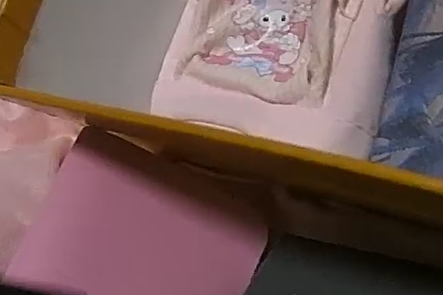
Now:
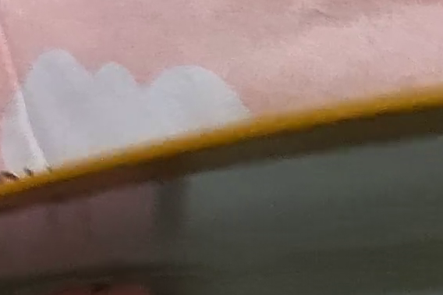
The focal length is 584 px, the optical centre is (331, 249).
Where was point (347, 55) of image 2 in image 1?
out of view
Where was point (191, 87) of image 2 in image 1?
out of view
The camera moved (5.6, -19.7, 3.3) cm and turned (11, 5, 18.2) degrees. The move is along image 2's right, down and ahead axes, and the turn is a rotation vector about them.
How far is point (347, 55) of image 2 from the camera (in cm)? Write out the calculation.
Same point in image 1: out of view, so can't triangulate
Estimated depth ≈ 17.5 cm
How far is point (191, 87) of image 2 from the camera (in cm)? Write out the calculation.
Same point in image 1: out of view, so can't triangulate
Estimated depth ≈ 18.7 cm
